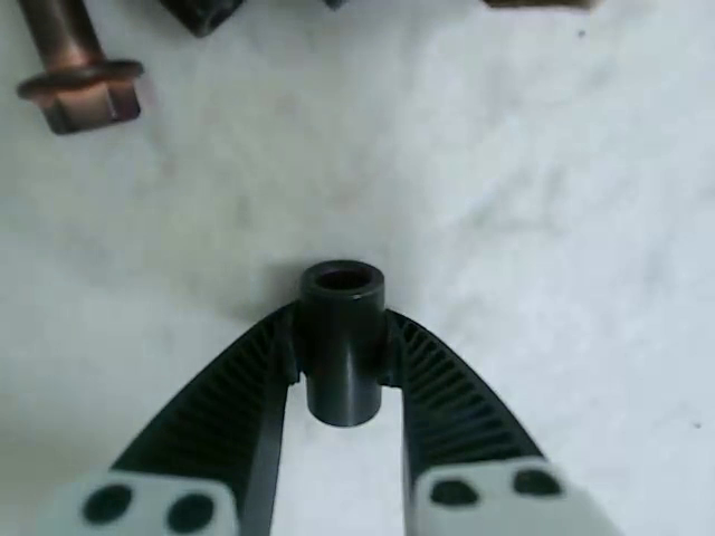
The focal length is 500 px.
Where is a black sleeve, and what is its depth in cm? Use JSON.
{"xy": [343, 357], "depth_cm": 12.0}
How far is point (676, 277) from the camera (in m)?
0.133
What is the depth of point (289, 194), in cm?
12.3
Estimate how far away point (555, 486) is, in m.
0.076
